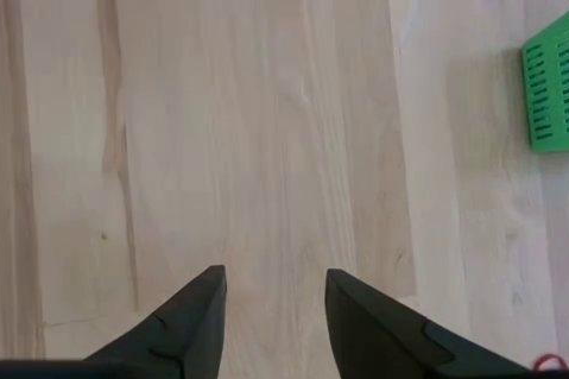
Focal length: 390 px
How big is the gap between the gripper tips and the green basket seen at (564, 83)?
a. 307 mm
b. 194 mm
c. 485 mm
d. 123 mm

a

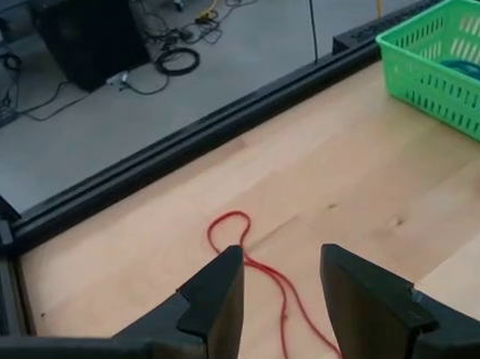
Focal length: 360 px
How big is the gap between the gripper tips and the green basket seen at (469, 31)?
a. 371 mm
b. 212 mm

a

